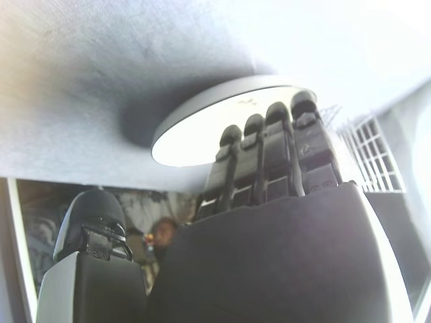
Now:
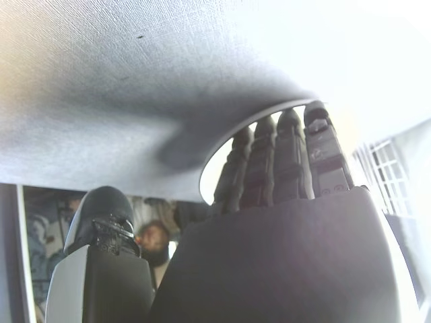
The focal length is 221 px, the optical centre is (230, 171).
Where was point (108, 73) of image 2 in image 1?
[26, 26]
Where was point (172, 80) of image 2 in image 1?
[104, 33]
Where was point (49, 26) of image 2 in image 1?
out of view
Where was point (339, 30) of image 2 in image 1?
out of view
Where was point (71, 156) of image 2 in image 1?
[32, 139]
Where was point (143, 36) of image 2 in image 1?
out of view
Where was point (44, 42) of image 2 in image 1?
out of view
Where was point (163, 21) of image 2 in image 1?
out of view
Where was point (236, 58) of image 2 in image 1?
[168, 0]
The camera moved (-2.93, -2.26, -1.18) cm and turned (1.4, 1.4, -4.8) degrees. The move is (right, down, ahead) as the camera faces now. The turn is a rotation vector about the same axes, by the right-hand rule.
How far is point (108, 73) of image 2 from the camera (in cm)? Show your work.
Same point in image 1: (26, 26)
Lens distortion: too large to triangulate
Estimated depth ~ 10.8 cm
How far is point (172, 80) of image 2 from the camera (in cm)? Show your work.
Same point in image 1: (104, 33)
Lens distortion: small
Corrected for the turn = (104, 33) rotated by (-1.4, -1.4, 4.8) degrees = (111, 28)
Shift in x = 111 - 172 = -61 px
Pixels from centre = 111 - 230 = -119 px
Depth = (focal length * move right - pixels from centre * move ahead) / shift = (221 * (-2.93) - (-119) * (-1.18)) / (-61) = (-647.53 - 140.42) / (-61) = -787.95 / (-61) = 12.9 cm
